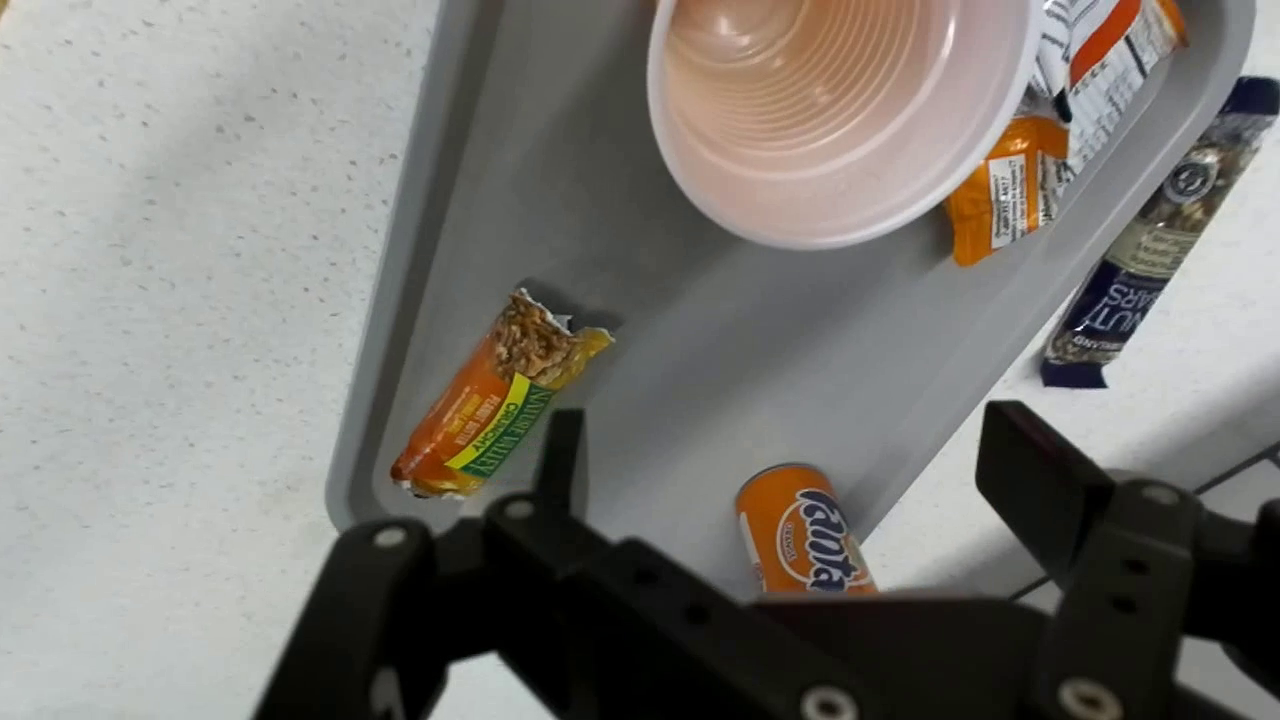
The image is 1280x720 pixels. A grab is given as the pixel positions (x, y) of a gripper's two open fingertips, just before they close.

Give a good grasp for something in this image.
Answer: [[432, 366], [546, 417]]

